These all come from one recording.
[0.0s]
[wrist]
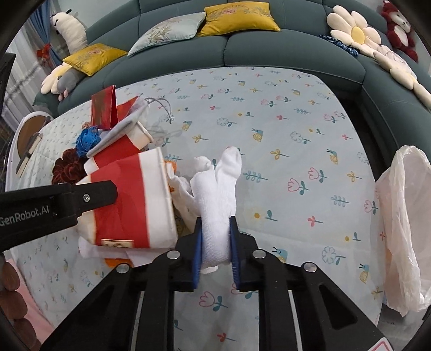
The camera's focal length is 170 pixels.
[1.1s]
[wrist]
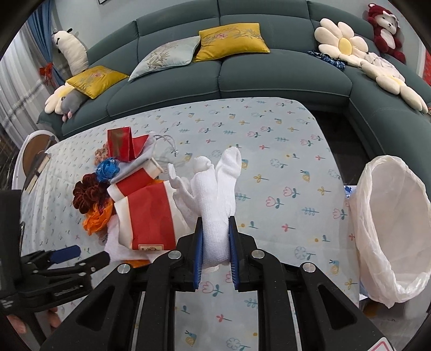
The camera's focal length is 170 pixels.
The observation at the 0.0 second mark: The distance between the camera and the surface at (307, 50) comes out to 47 cm.
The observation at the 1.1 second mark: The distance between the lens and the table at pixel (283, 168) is 24 cm.
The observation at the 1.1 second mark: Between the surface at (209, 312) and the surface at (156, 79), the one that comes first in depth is the surface at (209, 312).
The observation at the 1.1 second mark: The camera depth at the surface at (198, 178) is 13 cm.
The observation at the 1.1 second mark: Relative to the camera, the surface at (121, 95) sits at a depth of 79 cm.
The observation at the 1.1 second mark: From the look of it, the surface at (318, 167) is 23 cm from the camera.
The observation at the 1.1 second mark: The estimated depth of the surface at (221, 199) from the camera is 12 cm.
